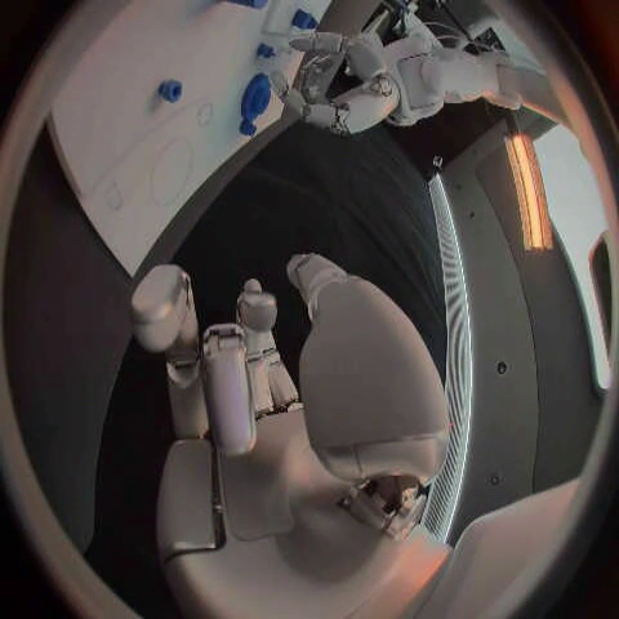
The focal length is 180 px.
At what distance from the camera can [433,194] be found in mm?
2312

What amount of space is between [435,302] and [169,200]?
204.6 cm

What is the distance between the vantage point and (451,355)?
1451 mm

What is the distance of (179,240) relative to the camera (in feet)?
0.751

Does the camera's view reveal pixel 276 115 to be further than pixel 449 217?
No

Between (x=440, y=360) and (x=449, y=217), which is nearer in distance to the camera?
(x=440, y=360)

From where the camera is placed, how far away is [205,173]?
0.193 meters

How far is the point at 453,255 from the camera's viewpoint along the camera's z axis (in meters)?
1.810

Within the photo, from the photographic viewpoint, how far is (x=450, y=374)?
54.54 inches

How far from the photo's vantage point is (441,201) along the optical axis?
214.6 cm

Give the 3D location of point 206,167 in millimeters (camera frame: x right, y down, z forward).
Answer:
(-136, -158, 187)

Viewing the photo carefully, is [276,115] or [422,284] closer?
[276,115]

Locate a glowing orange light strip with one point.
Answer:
(528, 176)

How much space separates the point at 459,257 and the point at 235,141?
265.0 cm

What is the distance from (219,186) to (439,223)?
3.048 metres

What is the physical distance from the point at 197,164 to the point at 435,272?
2.251 meters

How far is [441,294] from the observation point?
67.16 inches

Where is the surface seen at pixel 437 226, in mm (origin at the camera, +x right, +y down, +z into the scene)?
(2085, -1042, 2140)
